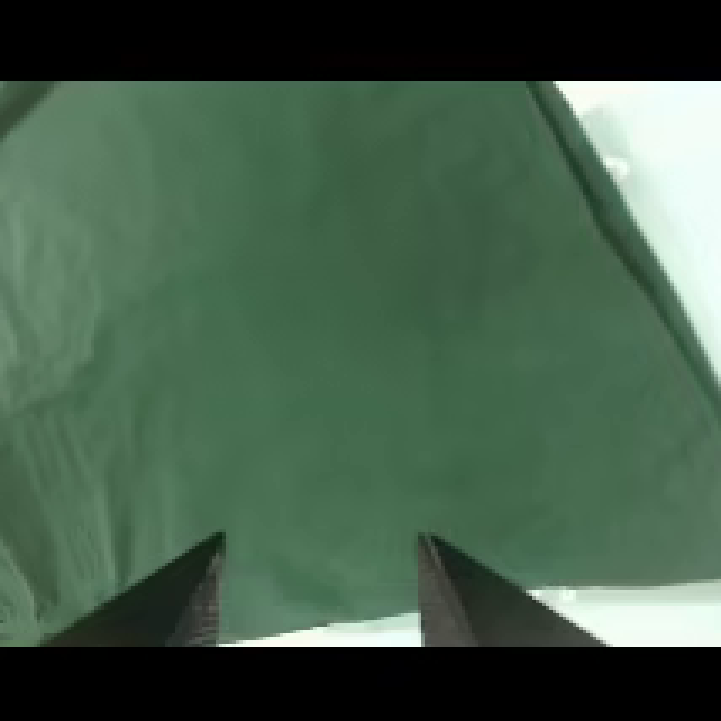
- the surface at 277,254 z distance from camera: 30.2 centimeters
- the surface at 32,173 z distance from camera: 34.7 centimeters
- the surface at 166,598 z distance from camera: 14.6 centimeters
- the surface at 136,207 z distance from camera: 32.7 centimeters
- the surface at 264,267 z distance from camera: 30.6 centimeters
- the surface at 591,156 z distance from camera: 25.0 centimeters
